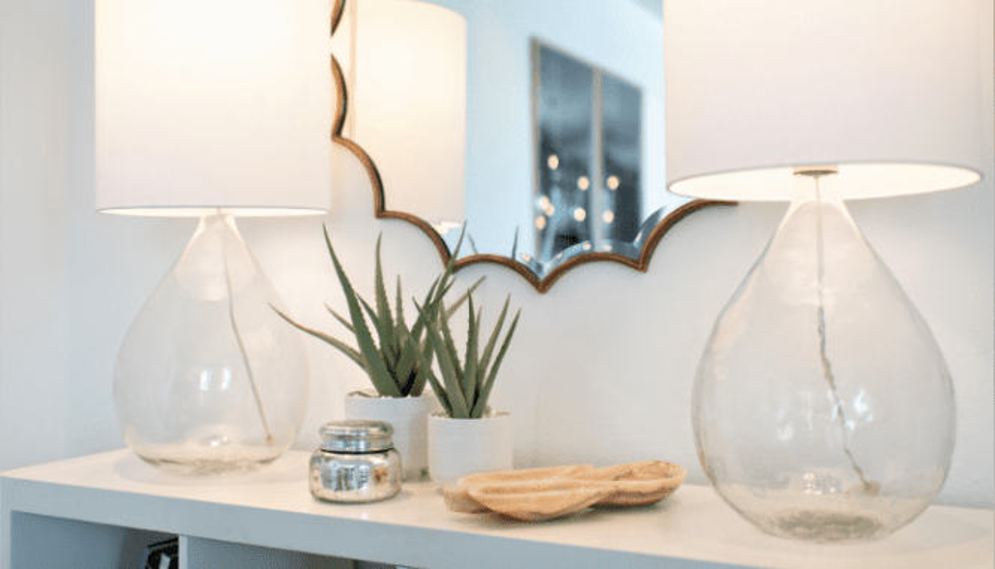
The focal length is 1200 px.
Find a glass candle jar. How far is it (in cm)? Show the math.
Location: (356, 463)
Edges: (310, 477), (396, 451)
Apparent size = sqrt((396 - 310)^2 + (477 - 451)^2) = 90 px
Actual size: about 9.5 cm
Depth = focal length * actual size / apparent size = 1200 * 9.5 / 90 = 126.7 cm
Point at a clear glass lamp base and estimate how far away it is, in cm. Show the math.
Location: (823, 386)
Edges: (806, 176), (835, 541)
Apparent size = sqrt((835 - 806)^2 + (541 - 176)^2) = 366 px
Actual size: about 33.1 cm
Depth = focal length * actual size / apparent size = 1200 * 33.1 / 366 = 108.5 cm
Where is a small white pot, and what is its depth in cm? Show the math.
Location: (402, 424)
Edges: (366, 392), (428, 465)
Apparent size = sqrt((428 - 366)^2 + (465 - 392)^2) = 96 px
Actual size: about 11.1 cm
Depth = focal length * actual size / apparent size = 1200 * 11.1 / 96 = 138.8 cm
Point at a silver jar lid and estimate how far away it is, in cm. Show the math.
Location: (356, 436)
Edges: (321, 436), (393, 433)
Apparent size = sqrt((393 - 321)^2 + (436 - 433)^2) = 72 px
Actual size: about 7.5 cm
Depth = focal length * actual size / apparent size = 1200 * 7.5 / 72 = 125.0 cm
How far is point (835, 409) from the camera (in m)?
1.07
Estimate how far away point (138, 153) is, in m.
1.40
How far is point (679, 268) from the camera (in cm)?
140.7
